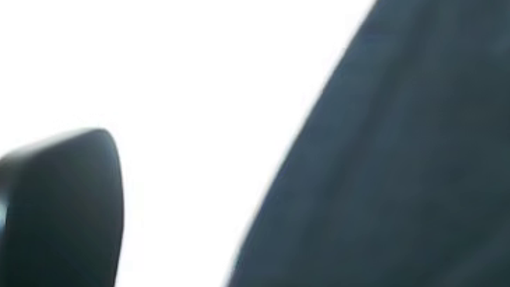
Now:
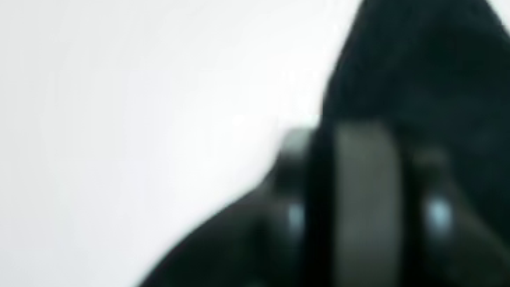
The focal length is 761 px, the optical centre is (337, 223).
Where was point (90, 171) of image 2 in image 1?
out of view
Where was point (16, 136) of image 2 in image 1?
out of view
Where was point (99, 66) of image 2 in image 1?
out of view
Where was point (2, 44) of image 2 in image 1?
out of view
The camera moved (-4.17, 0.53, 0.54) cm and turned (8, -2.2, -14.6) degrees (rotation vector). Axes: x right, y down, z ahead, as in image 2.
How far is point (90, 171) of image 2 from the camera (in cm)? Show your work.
Match in image 1: out of view, so can't triangulate
Estimated depth ≈ 16.3 cm
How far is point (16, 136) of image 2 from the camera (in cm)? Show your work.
Match in image 1: out of view, so can't triangulate
Estimated depth ≈ 16.2 cm
